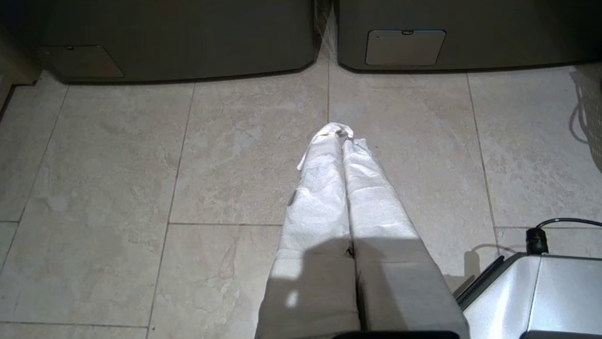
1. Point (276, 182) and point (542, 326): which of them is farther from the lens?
point (276, 182)
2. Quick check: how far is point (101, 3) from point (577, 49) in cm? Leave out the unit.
104.5
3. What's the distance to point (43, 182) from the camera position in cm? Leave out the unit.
93.1
